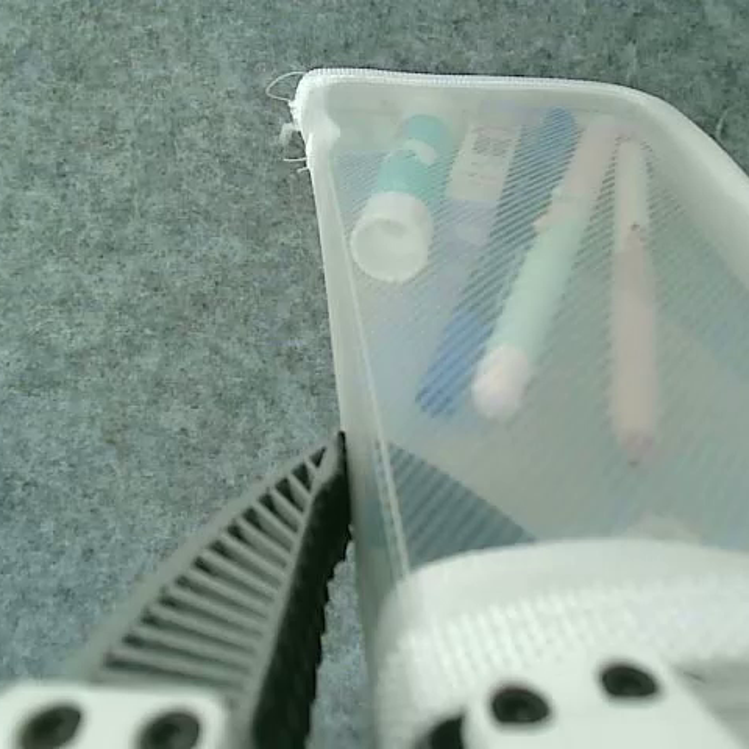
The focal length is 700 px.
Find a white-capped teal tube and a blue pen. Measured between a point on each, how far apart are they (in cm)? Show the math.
White-capped teal tube: pixel (394, 227), depth ≈ 19.8 cm
Blue pen: pixel (543, 152), depth ≈ 21.7 cm
Gap in the image plane ≈ 5.3 cm
Depth gap = 21.7 − 19.8 = 1.9 cm
Distance = √(gap in the image plane² + depth gap²) = √(5.3² + 1.9²) = 5.6 cm
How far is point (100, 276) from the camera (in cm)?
24.2
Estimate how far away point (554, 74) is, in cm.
25.9
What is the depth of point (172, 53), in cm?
25.0
